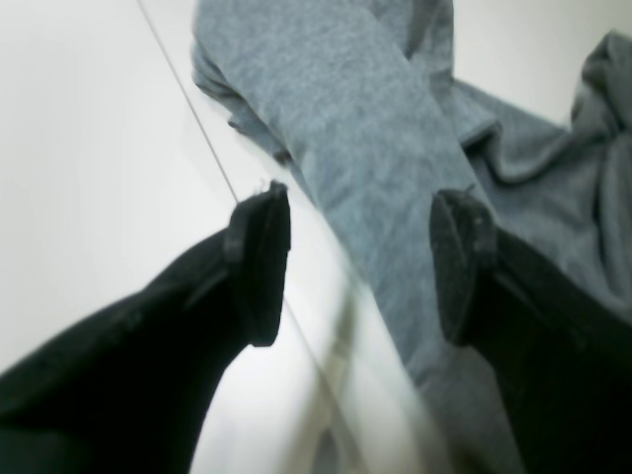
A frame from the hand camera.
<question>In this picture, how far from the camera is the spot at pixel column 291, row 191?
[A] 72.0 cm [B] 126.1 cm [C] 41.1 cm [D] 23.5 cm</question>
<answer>[D] 23.5 cm</answer>
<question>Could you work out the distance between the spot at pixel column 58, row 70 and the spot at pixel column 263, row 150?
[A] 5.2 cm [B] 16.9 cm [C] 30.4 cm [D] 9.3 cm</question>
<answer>[B] 16.9 cm</answer>
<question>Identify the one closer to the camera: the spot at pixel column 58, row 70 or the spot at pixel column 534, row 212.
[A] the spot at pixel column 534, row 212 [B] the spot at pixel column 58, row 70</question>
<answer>[A] the spot at pixel column 534, row 212</answer>
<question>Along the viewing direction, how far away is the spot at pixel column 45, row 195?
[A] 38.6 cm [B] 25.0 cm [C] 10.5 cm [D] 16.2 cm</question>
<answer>[B] 25.0 cm</answer>
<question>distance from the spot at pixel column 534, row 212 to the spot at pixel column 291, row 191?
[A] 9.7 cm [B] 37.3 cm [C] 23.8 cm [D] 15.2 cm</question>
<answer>[D] 15.2 cm</answer>
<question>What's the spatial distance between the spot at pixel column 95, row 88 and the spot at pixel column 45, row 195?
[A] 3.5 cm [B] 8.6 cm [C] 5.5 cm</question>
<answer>[B] 8.6 cm</answer>
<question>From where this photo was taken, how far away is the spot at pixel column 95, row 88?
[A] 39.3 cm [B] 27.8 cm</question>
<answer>[B] 27.8 cm</answer>
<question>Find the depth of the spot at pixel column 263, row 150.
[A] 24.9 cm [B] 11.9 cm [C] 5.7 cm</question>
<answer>[A] 24.9 cm</answer>
